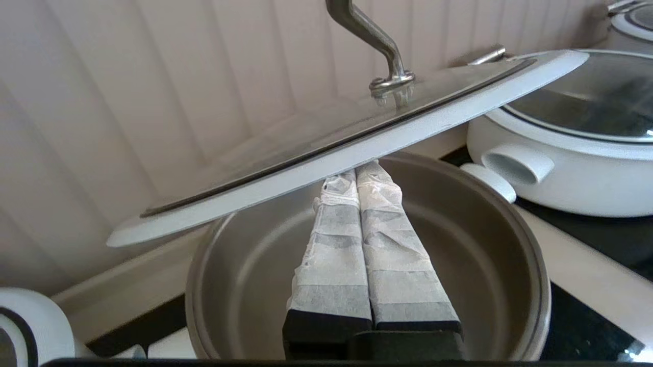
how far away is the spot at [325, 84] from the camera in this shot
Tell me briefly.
In this image, the depth of the spot at [325, 84] is roughly 52.1 centimetres.
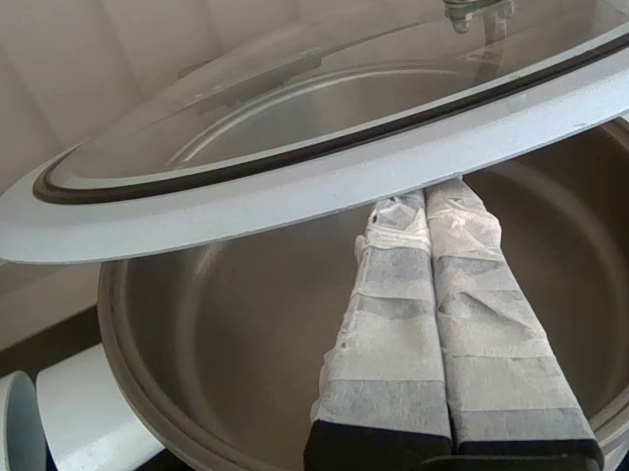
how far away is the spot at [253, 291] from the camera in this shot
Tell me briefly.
In this image, the depth of the spot at [253, 291] is roughly 39.6 centimetres.
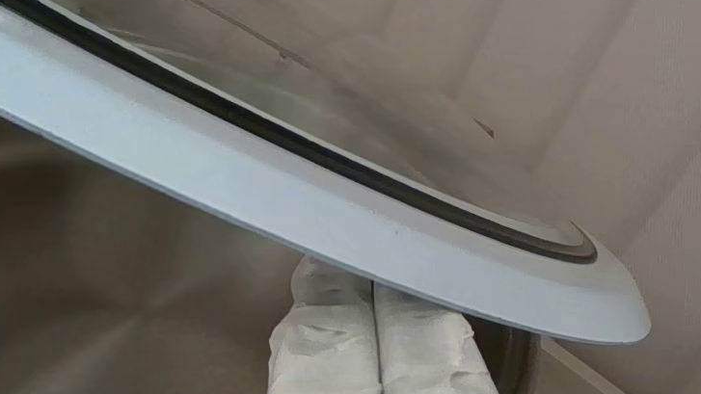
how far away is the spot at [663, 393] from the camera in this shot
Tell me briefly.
In this image, the depth of the spot at [663, 393] is roughly 38.3 centimetres.
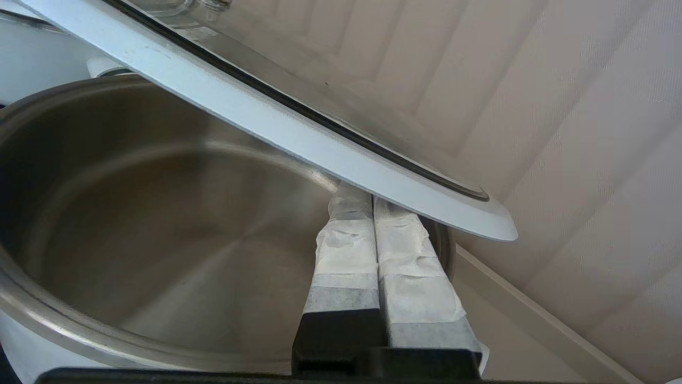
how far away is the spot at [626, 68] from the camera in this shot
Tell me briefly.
In this image, the depth of the spot at [626, 68] is roughly 30.5 centimetres.
